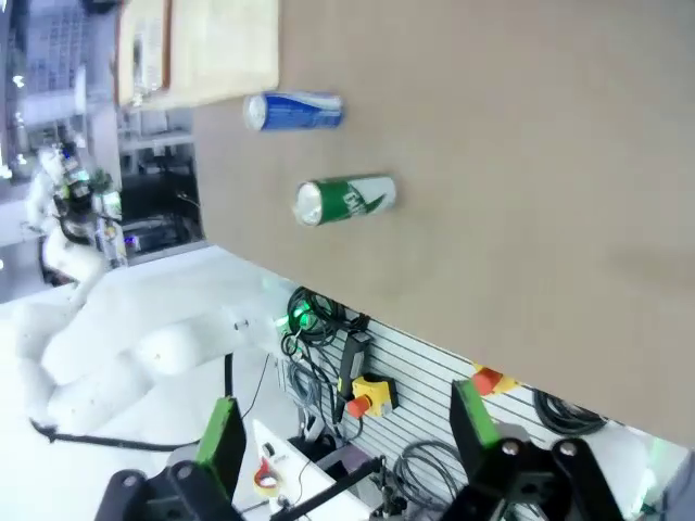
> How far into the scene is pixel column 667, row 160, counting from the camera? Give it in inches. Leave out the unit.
9.2
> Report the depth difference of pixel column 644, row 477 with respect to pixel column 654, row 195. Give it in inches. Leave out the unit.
4.9
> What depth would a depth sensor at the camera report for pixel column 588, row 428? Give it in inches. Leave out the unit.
16.9
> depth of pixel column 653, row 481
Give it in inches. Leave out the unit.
14.5
